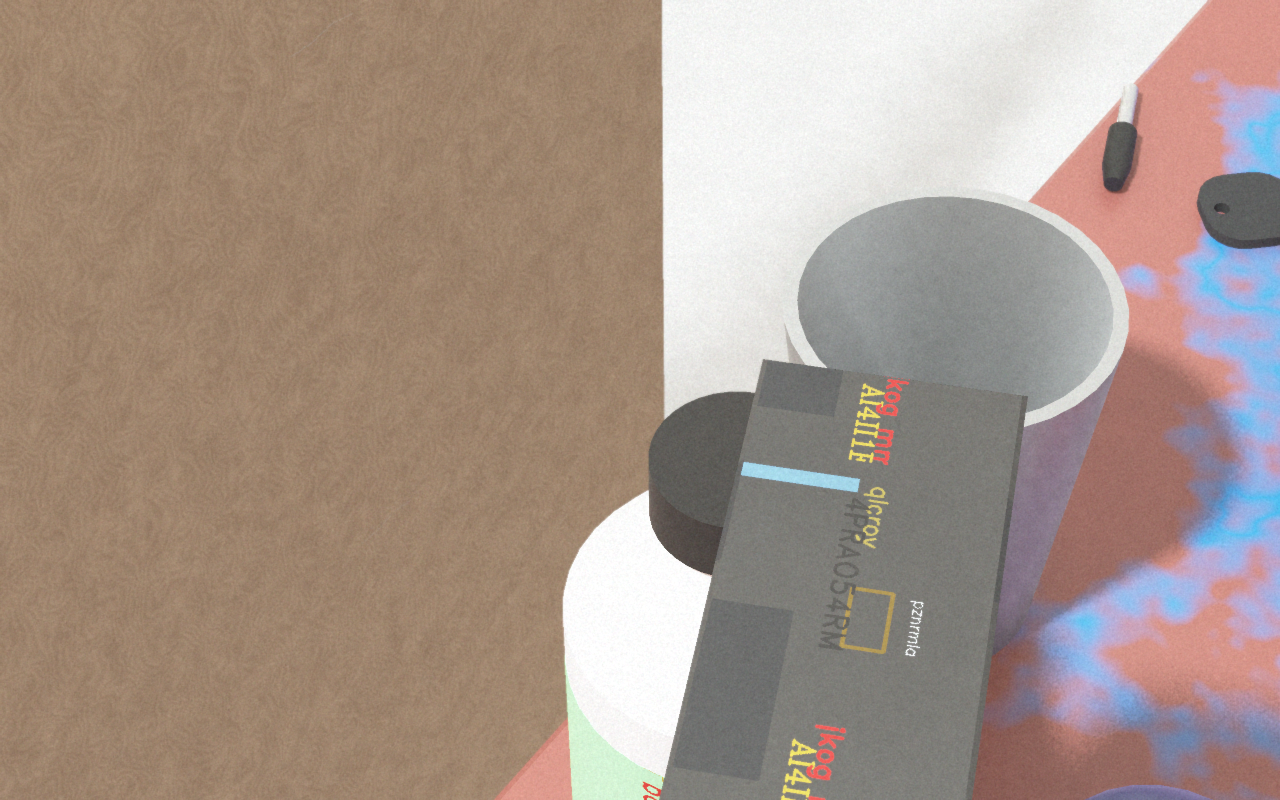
Depth ordering question: the plug seen at (x=1120, y=142) in front of the surface at (x=383, y=424) relative to the camera? True or false? -> True
Farther one, the surface at (x=713, y=423) or the surface at (x=179, y=321)? -> The surface at (x=179, y=321)
Quick one: depth of the surface at (x=913, y=423)? -> 350 millimetres
Which is the closer of the two, the surface at (x=899, y=263) or the surface at (x=244, y=423)? -> The surface at (x=899, y=263)
Could you work out the distance between the surface at (x=913, y=423) and the plug seen at (x=1120, y=142)? -> 324 millimetres
